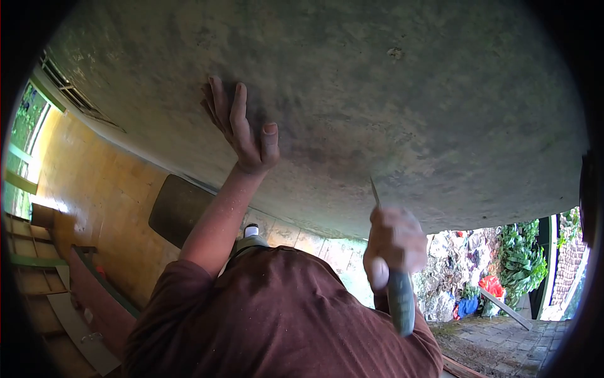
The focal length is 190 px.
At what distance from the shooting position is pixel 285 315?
0.692ft

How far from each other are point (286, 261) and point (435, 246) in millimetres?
1828

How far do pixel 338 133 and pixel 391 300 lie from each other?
0.607 ft

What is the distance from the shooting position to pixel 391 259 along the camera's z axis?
0.164 meters

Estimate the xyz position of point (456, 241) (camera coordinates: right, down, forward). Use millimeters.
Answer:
(1780, 487, 1618)

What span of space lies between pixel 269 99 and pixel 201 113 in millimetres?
161

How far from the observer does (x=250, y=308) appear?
20.2cm

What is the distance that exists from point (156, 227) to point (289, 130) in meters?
1.215

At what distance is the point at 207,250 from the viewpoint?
29.2cm

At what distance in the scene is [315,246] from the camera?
147.7 cm

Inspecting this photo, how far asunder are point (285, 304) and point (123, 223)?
1944 millimetres

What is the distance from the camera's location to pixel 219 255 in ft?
1.001

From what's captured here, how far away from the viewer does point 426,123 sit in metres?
0.133

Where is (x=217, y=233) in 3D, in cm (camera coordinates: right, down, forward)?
(-13.7, 5.8, 29.7)

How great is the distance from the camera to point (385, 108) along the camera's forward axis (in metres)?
0.144

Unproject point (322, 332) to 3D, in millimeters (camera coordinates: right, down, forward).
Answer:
(27, 164, 196)

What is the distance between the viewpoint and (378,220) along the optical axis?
0.188 m
